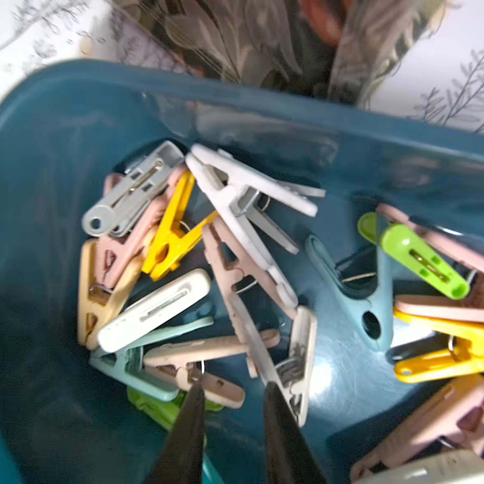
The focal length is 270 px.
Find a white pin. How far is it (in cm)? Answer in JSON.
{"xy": [167, 301], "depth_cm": 13.3}
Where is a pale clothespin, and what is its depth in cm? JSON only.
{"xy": [172, 360], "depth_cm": 14.0}
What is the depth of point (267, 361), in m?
0.12
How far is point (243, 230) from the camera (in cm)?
11.5
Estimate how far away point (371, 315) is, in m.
0.12
